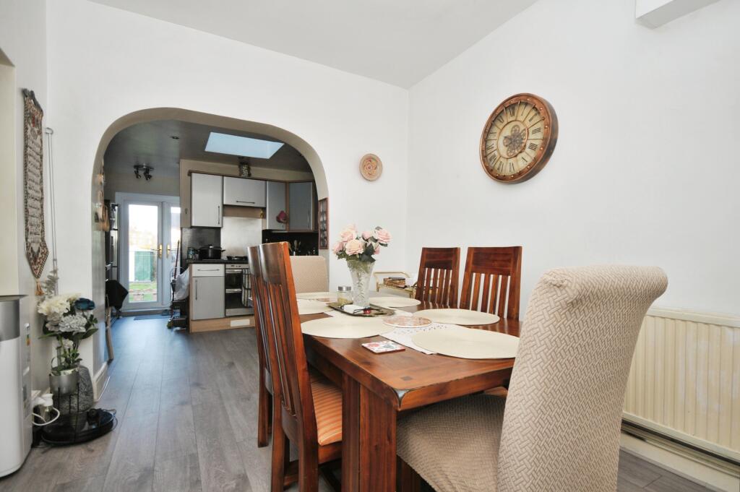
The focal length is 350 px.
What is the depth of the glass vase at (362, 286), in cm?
181.5
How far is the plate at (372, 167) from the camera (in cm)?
353.2
